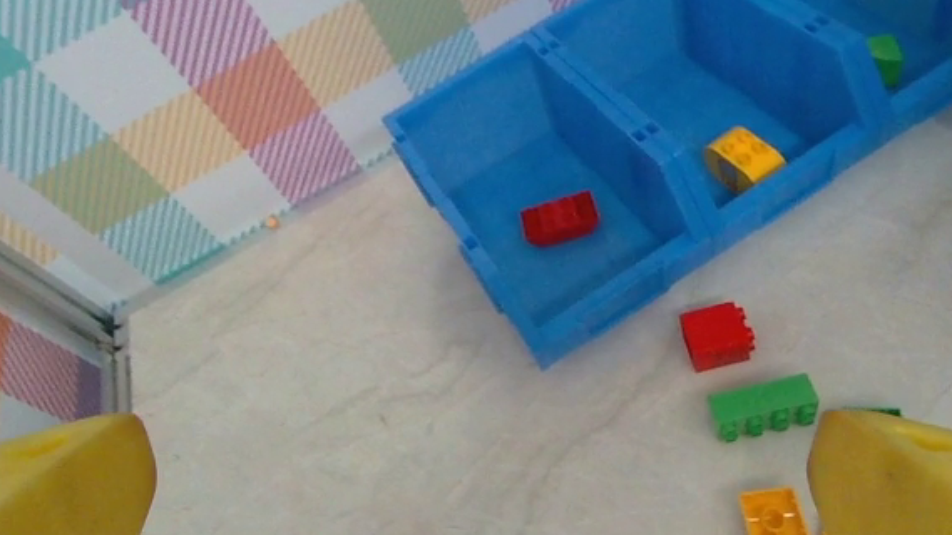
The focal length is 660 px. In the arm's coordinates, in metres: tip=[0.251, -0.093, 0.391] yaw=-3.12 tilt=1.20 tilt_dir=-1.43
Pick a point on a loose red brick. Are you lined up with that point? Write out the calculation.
Loose red brick: at (718, 335)
Going straight down, the gripper lands: below the image
Offset right in the image ~ 0.066 m
Offset up in the image ~ 0.192 m
Image right, in the arm's axes = (cos(yaw), sin(yaw)) = (cos(-3.12), sin(-3.12)) = (-1.000, -0.022)
Image up, in the arm's axes = (-sin(yaw), cos(yaw)) = (0.022, -1.000)
Move = offset right * image right + offset up * image up = 0.066 * (-1.000, -0.022) + 0.192 * (0.022, -1.000) = (-0.062, -0.193) m
Goal = tip + move = (0.251, -0.093) + (-0.062, -0.193) = (0.189, -0.286) m
Distance to move = sqrt((-0.062)**2 + (-0.193)**2) = 0.203 m
Lined up (within 0.02 m)? 0.203 >= 0.02, so no
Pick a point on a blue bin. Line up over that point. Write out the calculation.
Blue bin: at (601, 306)
Going straight down, the gripper lands: below the image
Offset right in the image ~ -0.007 m
Offset up in the image ~ 0.217 m
Image right, in the arm's axes = (cos(yaw), sin(yaw)) = (cos(-3.12), sin(-3.12)) = (-1.000, -0.022)
Image up, in the arm's axes = (-sin(yaw), cos(yaw)) = (0.022, -1.000)
Move = offset right * image right + offset up * image up = -0.007 * (-1.000, -0.022) + 0.217 * (0.022, -1.000) = (0.012, -0.217) m
Goal = tip + move = (0.251, -0.093) + (0.012, -0.217) = (0.263, -0.310) m
Distance to move = sqrt(0.012**2 + (-0.217)**2) = 0.217 m
Lined up before the move (within 0.02 m)? 0.217 >= 0.02, so no
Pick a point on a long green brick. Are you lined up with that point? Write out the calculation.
Long green brick: at (762, 403)
Going straight down, the gripper lands: below the image
Offset right in the image ~ 0.080 m
Offset up in the image ~ 0.141 m
Image right, in the arm's axes = (cos(yaw), sin(yaw)) = (cos(-3.12), sin(-3.12)) = (-1.000, -0.022)
Image up, in the arm's axes = (-sin(yaw), cos(yaw)) = (0.022, -1.000)
Move = offset right * image right + offset up * image up = 0.080 * (-1.000, -0.022) + 0.141 * (0.022, -1.000) = (-0.077, -0.143) m
Goal = tip + move = (0.251, -0.093) + (-0.077, -0.143) = (0.174, -0.236) m
Distance to move = sqrt((-0.077)**2 + (-0.143)**2) = 0.162 m
Lined up (within 0.02 m)? 0.162 >= 0.02, so no
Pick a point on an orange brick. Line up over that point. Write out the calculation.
Orange brick: at (780, 532)
Going straight down, the gripper lands: below the image
Offset right in the image ~ 0.071 m
Offset up in the image ~ 0.070 m
Image right, in the arm's axes = (cos(yaw), sin(yaw)) = (cos(-3.12), sin(-3.12)) = (-1.000, -0.022)
Image up, in the arm's axes = (-sin(yaw), cos(yaw)) = (0.022, -1.000)
Move = offset right * image right + offset up * image up = 0.071 * (-1.000, -0.022) + 0.070 * (0.022, -1.000) = (-0.069, -0.072) m
Goal = tip + move = (0.251, -0.093) + (-0.069, -0.072) = (0.182, -0.165) m
Distance to move = sqrt((-0.069)**2 + (-0.072)**2) = 0.100 m
Lined up before the move (within 0.02 m)? 0.100 >= 0.02, so no
